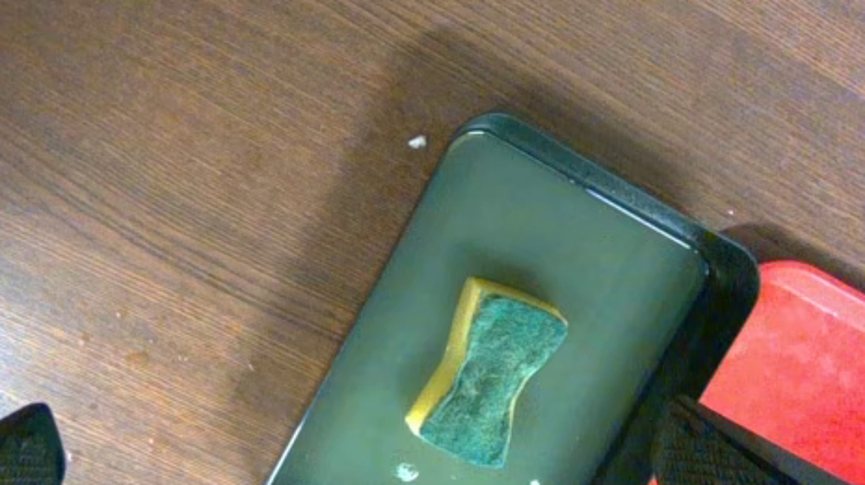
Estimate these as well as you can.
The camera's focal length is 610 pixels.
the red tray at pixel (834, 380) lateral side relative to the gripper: right
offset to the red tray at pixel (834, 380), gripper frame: 0.292 m to the right, then 0.180 m down, then 0.219 m forward
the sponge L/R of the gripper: right
